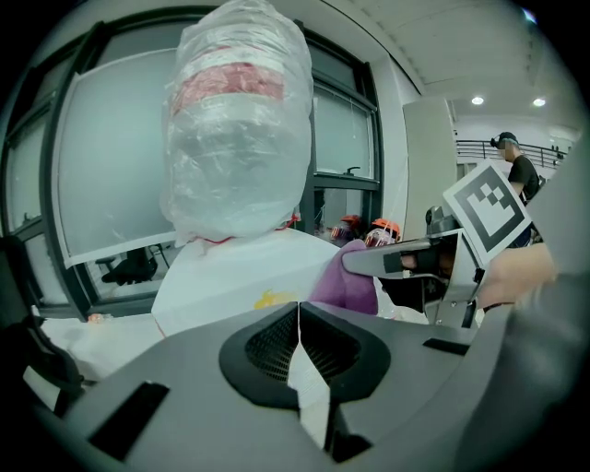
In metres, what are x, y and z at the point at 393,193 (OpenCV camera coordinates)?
(0.919, -0.401, 1.143)

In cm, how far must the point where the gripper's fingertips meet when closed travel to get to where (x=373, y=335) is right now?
6.4

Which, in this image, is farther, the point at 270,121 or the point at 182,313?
the point at 270,121

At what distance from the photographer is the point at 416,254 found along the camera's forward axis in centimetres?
10.7

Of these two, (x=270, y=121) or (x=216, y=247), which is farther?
(x=216, y=247)

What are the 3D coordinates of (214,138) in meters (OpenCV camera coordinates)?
(-0.091, -0.107, 0.123)

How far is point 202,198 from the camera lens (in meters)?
0.14

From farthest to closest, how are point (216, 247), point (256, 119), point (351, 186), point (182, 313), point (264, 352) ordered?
1. point (351, 186)
2. point (216, 247)
3. point (256, 119)
4. point (182, 313)
5. point (264, 352)

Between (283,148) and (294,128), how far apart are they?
0.04 meters

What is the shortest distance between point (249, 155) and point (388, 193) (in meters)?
1.44

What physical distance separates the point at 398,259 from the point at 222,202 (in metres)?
0.20

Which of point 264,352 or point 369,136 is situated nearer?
point 264,352

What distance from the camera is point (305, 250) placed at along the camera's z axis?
23.6 centimetres

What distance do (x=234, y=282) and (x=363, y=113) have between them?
1.70 meters

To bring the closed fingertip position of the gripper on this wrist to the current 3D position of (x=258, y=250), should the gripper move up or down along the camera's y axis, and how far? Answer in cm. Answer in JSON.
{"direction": "up", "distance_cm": 2.9}

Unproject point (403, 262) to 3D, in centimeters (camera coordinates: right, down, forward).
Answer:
(10.3, 2.6, 11.4)

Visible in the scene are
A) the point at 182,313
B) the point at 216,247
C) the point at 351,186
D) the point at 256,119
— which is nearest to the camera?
the point at 182,313

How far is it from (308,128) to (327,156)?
84.7 cm

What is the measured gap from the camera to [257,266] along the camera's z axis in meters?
0.18

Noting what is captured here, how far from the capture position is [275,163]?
0.555ft

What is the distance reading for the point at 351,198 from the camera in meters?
1.53

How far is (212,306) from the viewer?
0.422 ft

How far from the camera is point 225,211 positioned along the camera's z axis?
0.16m

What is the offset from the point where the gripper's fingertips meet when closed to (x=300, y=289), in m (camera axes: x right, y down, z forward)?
(-0.002, 0.023, 0.076)

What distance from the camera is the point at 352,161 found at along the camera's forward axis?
3.504 ft

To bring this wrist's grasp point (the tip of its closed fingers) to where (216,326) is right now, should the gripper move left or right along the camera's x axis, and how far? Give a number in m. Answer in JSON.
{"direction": "left", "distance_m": 0.052}

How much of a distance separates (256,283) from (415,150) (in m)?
1.50
